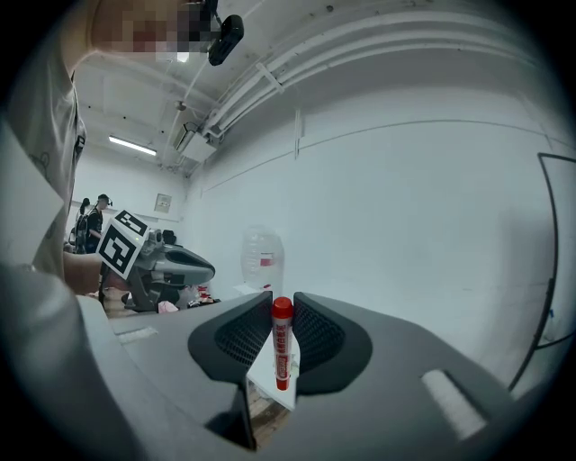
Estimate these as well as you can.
Input: How far into the scene is the marker at column 282, row 347, counting from the camera?
Output: 101 mm.
Input: Kindly provide the distance between the marker at column 282, row 347 and the surface at column 403, row 150.
Output: ~1097 mm
Input: The surface at column 373, row 140 to the surface at column 199, row 275, how far?
Output: Roughly 1176 mm.
Input: Which is nearer in depth, the surface at column 403, row 150 or the surface at column 235, row 158?
Output: The surface at column 403, row 150 is nearer the lens.
Input: Work out whether the surface at column 328, row 295 or the surface at column 234, row 258 is the more distant one.
Output: That's the surface at column 234, row 258.
Input: Which one's nearer, the surface at column 199, row 275 or the surface at column 373, row 140?
Output: The surface at column 199, row 275.
Input: Taking depth into account, what's the distance between the surface at column 235, row 158 and the surface at column 234, row 258?
Output: Around 1514 mm, point to point.
